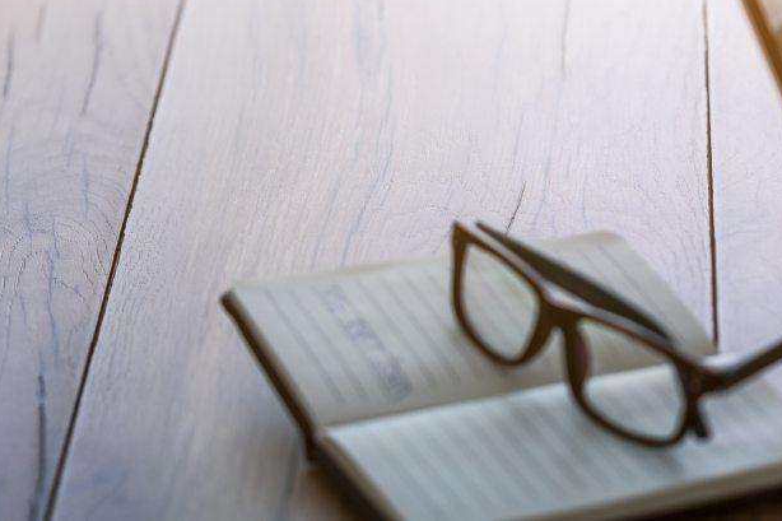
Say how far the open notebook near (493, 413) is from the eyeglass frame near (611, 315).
Roughly 5.8cm.
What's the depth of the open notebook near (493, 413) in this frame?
Roughly 105.3cm.
